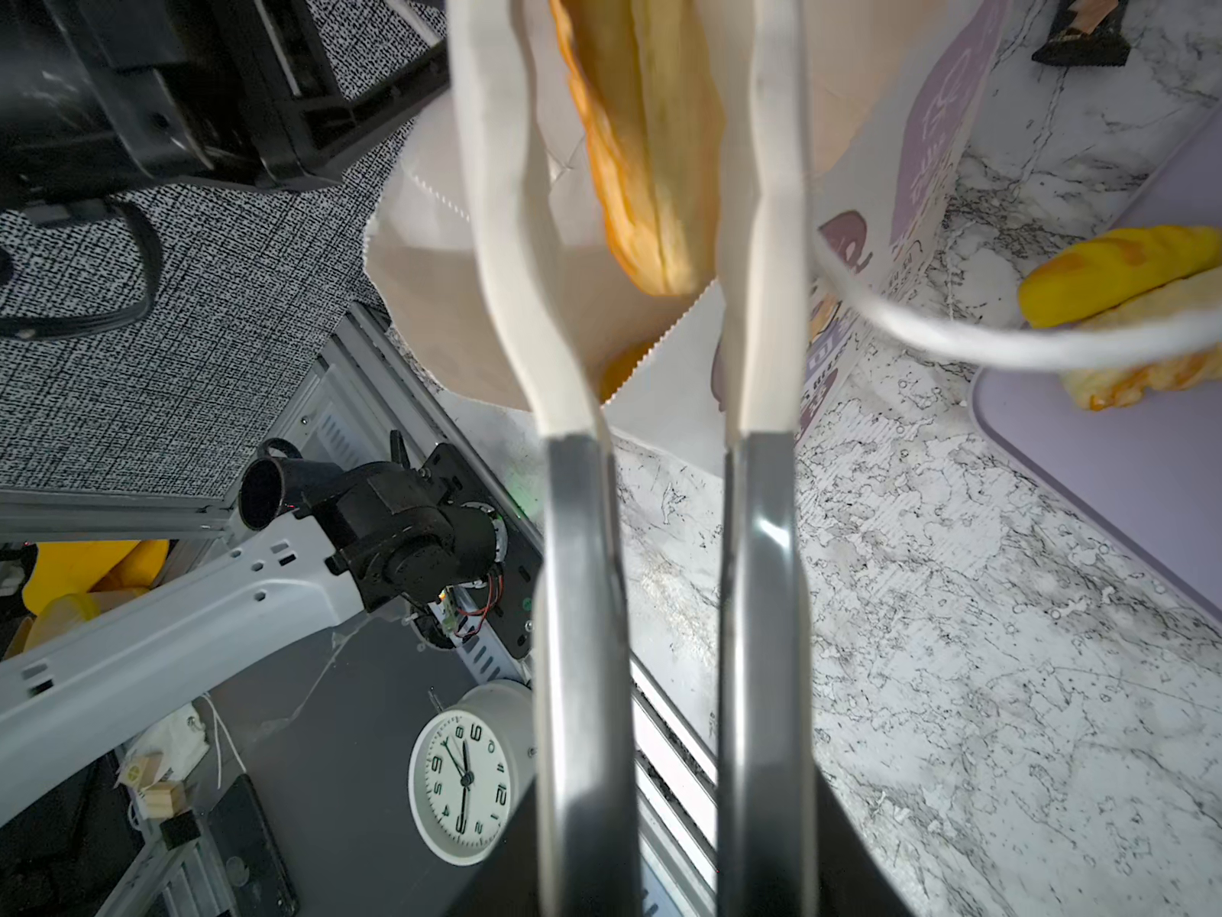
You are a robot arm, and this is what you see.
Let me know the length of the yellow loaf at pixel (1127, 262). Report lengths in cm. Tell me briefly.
Approximately 11.4cm.

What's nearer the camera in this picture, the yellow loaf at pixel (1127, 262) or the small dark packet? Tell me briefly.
Should be the yellow loaf.

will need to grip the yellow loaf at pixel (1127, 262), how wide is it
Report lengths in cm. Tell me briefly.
Somewhere near 3.5cm.

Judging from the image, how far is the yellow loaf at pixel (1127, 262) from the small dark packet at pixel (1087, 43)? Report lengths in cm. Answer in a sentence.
It comes to 17.5cm.

